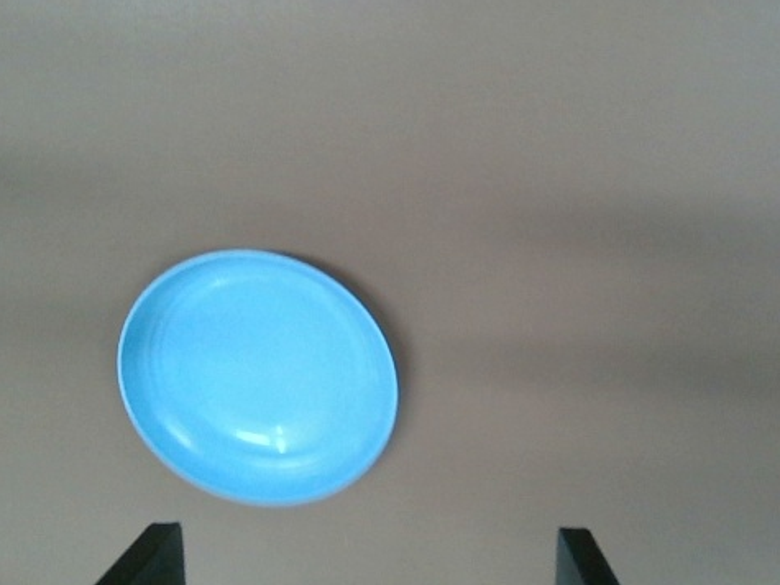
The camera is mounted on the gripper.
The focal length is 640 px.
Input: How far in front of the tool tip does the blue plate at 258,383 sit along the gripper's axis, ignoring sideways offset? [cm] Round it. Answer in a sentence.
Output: Ignoring sideways offset, the blue plate at 258,383 is ahead of the fingertips along the approach axis by 30cm.
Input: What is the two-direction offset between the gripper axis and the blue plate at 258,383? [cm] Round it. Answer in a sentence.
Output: To line the gripper up with the blue plate at 258,383 in its own frame, it should move 10cm to the left and 3cm down.
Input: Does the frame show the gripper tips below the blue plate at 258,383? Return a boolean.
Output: True.
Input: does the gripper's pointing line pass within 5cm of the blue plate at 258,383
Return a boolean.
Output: False
